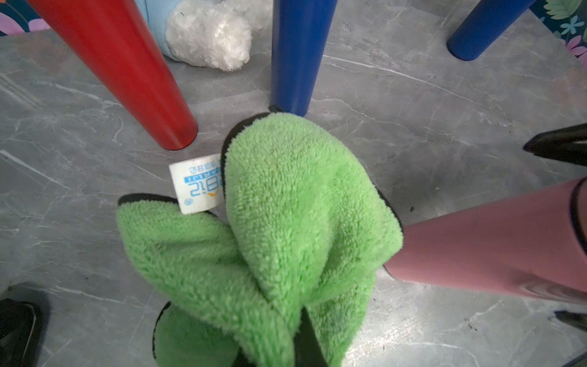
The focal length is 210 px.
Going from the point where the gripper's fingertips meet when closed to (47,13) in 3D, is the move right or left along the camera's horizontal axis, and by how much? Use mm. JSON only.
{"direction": "left", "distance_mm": 158}

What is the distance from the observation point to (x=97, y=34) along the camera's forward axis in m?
0.155

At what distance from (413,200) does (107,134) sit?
0.469 meters

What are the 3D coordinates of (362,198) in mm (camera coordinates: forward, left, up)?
(94, -36, -6)

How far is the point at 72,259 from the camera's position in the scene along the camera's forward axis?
25.3 cm

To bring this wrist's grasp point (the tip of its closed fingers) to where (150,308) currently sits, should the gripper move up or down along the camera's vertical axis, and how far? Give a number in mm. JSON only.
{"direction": "down", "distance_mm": 86}

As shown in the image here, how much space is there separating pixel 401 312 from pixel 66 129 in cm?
53.1

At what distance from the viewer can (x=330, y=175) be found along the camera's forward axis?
0.309 ft

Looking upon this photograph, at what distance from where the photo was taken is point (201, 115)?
1.087 ft

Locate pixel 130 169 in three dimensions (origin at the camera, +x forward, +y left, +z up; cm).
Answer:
(29.4, 21.9, 2.0)

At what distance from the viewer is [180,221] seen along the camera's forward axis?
9.3 centimetres

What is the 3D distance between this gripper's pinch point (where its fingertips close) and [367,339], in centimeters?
21.6

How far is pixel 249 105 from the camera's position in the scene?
0.343 metres

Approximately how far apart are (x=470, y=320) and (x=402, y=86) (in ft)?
1.151

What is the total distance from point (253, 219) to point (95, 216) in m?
0.309

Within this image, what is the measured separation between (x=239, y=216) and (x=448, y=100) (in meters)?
0.460

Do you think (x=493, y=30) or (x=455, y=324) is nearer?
(x=455, y=324)

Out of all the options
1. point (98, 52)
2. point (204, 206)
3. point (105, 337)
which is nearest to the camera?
point (204, 206)

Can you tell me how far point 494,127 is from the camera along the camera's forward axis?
14.17 inches

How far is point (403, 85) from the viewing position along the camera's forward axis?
1.243ft

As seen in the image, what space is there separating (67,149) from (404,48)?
23.88 inches

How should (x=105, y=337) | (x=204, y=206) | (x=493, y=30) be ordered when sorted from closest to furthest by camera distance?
(x=204, y=206), (x=105, y=337), (x=493, y=30)

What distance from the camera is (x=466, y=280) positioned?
17.2 centimetres

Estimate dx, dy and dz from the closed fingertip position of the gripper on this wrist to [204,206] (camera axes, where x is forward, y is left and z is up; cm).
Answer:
(0.1, 3.7, 4.1)

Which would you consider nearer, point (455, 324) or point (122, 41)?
point (122, 41)

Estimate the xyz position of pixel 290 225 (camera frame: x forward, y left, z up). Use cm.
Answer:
(7.6, -0.2, -1.4)

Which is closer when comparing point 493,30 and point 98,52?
point 98,52
